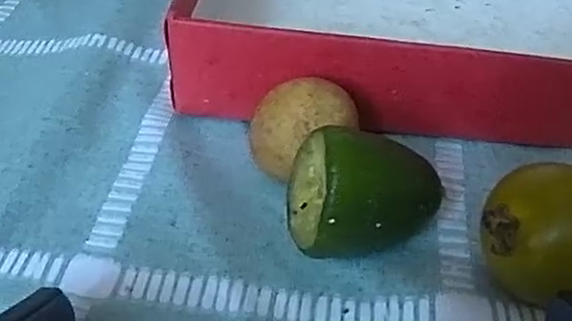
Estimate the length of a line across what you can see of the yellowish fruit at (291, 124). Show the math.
Real span ≈ 3.0 cm
Endpoints: (251, 154), (342, 88)
Span in pixels = sqrt((342 - 251)^2 + (154 - 88)^2) = 112 px
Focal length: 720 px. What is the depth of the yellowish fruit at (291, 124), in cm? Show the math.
Distance = focal length * real span / span in pixels = 720 * 3.0 / 112 = 19.3 cm
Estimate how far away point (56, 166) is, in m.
0.197
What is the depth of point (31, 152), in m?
0.202
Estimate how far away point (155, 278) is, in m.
0.166
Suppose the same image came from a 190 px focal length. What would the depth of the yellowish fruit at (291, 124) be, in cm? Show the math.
Distance = focal length * real span / span in pixels = 190 * 3.0 / 112 = 5.1 cm
